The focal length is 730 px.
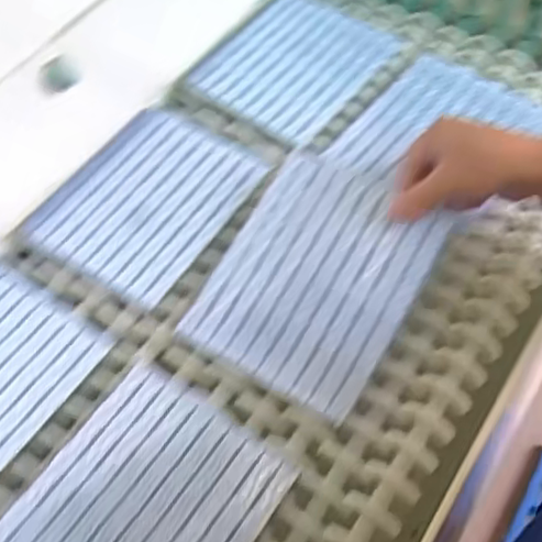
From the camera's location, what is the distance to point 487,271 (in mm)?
577

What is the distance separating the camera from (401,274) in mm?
546

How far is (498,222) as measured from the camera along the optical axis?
1.954 ft

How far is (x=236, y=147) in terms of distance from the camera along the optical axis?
0.664 m

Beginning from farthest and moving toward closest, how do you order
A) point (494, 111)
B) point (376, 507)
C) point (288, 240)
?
point (494, 111) → point (288, 240) → point (376, 507)

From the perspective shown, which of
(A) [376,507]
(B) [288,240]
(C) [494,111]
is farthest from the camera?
(C) [494,111]

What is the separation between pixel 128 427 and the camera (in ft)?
1.804

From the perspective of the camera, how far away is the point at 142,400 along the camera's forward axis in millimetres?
555

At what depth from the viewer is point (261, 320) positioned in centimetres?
56.5

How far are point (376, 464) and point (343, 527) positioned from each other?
45 millimetres

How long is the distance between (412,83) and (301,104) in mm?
109

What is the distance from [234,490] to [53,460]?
12.9cm

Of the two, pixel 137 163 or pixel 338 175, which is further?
pixel 137 163

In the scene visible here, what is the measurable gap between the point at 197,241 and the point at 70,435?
172 mm

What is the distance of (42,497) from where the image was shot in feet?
1.751

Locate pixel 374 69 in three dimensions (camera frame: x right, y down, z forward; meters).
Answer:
(0.102, -0.201, 0.706)

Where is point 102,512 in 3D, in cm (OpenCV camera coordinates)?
(-10.7, 15.6, 52.6)

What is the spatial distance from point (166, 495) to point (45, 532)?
7.7 centimetres

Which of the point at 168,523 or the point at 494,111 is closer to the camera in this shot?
the point at 168,523

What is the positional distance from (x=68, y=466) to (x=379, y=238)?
26.9cm

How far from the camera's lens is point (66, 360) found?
58.8cm

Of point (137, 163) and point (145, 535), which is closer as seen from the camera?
point (145, 535)

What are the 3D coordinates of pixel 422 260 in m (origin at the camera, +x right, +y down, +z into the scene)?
(0.115, -0.008, 0.544)
